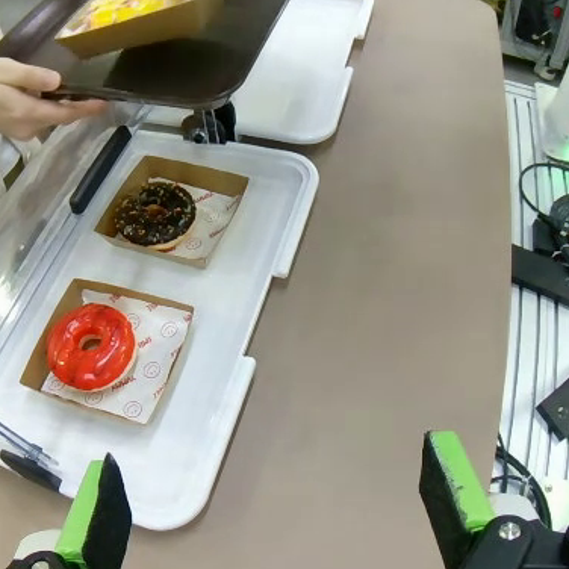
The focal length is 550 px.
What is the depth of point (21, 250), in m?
0.41
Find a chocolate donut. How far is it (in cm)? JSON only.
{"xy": [155, 217], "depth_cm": 61.3}
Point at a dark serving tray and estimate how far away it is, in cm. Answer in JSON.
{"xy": [195, 73], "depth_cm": 42.7}
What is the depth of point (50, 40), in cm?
52.3
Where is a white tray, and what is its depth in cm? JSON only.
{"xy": [171, 456], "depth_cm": 48.6}
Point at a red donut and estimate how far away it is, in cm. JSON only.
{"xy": [91, 348], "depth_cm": 53.0}
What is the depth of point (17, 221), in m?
0.43
